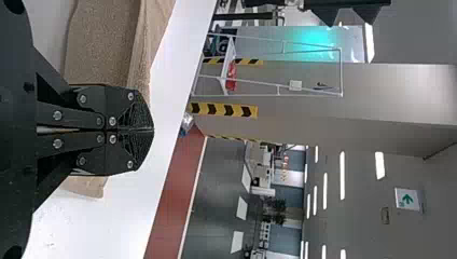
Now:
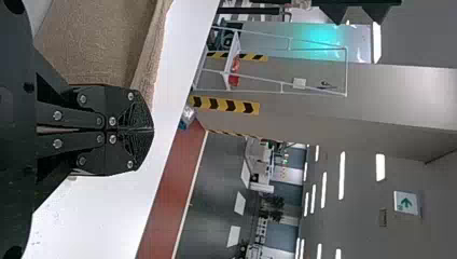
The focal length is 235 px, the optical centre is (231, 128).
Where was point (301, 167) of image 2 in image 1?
[301, 169]
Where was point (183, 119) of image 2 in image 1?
[183, 125]
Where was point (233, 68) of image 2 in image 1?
[229, 73]
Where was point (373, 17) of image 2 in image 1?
[364, 18]
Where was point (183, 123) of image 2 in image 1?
[183, 129]
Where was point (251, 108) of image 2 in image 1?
[249, 112]
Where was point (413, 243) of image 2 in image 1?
[416, 239]
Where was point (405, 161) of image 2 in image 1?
[404, 158]
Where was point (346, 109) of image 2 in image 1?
[343, 109]
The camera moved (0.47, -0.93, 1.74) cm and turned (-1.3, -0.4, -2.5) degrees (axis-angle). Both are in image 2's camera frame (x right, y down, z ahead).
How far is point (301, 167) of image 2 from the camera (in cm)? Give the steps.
Same point in image 1: (301, 169)
Lens distortion: small
With the camera's turn undone = (301, 169) rotated by (1.3, 0.4, 2.5) degrees = (301, 167)
Disparity in x = 301 - 301 = 0 px, too small to triangulate
Depth by eye ≈ 1449.0 cm
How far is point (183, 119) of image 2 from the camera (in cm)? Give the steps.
Same point in image 1: (183, 125)
Lens distortion: small
With the camera's turn undone = (183, 125) rotated by (1.3, 0.4, 2.5) degrees = (185, 118)
Disparity in x = 185 - 183 = 2 px, too small to triangulate
Depth by eye ≈ 233.9 cm
